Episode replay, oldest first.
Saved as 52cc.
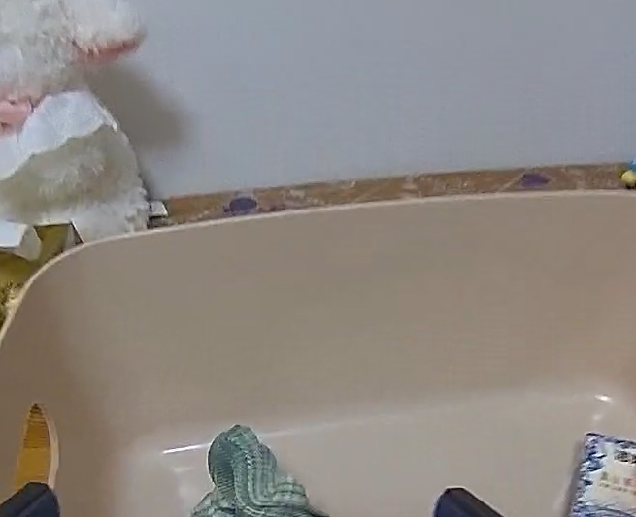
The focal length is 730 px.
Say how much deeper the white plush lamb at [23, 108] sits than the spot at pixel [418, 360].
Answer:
74 millimetres
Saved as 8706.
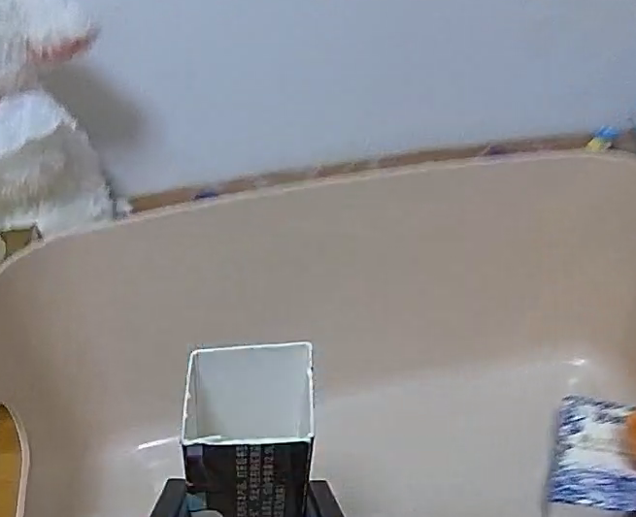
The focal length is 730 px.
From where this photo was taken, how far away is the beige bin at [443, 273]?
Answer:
324 millimetres
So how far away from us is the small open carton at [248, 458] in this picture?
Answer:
131 millimetres
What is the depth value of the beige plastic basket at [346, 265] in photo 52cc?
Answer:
307 millimetres
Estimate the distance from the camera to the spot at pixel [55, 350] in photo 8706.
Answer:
281 millimetres
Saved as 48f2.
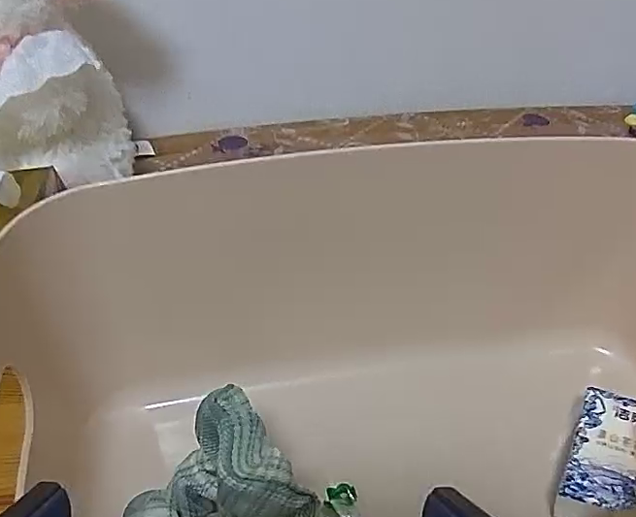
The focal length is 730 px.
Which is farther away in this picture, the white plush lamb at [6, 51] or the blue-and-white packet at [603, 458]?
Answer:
the white plush lamb
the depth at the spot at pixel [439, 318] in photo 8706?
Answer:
334 millimetres
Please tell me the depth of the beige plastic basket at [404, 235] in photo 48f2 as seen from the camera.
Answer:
301 millimetres
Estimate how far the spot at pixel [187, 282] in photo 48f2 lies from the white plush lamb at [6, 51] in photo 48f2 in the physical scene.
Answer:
203 millimetres
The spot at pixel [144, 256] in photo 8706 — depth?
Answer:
288 millimetres
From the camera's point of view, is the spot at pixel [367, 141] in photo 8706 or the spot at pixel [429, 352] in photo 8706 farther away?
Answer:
the spot at pixel [367, 141] in photo 8706
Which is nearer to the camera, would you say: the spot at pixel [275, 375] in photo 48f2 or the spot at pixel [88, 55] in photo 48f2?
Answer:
the spot at pixel [275, 375] in photo 48f2
